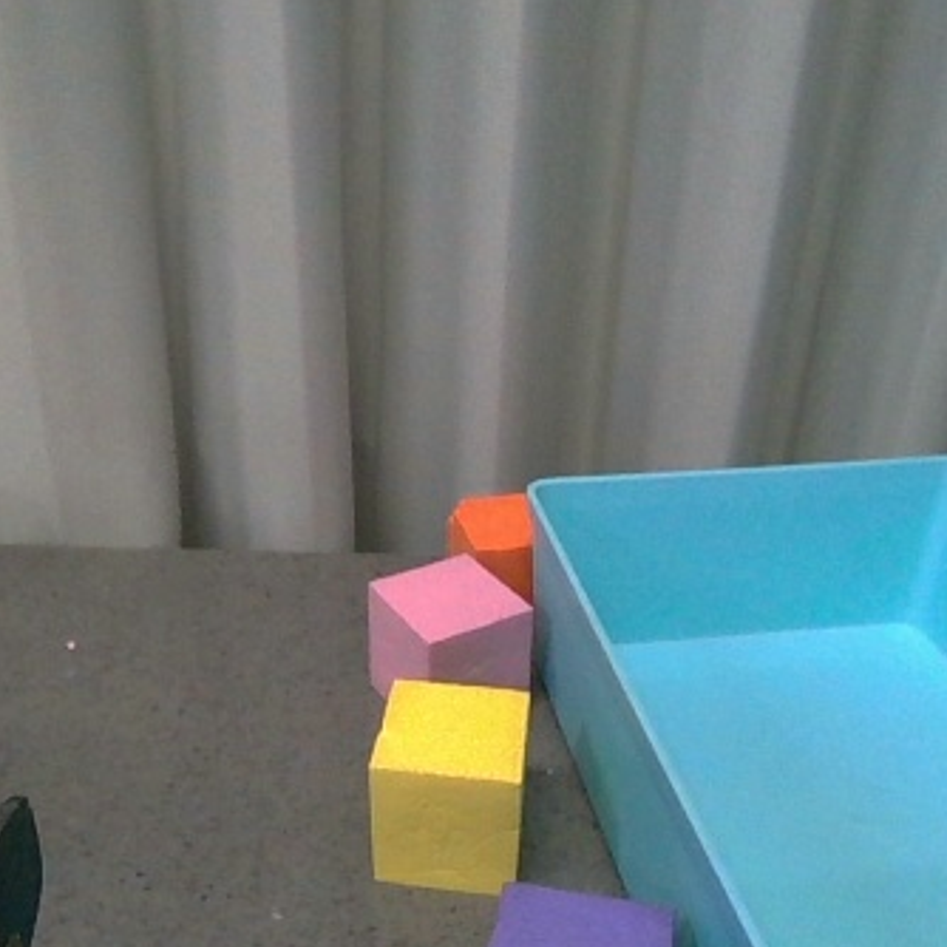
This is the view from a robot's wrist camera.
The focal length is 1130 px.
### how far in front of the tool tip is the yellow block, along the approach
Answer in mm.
It's 257 mm.

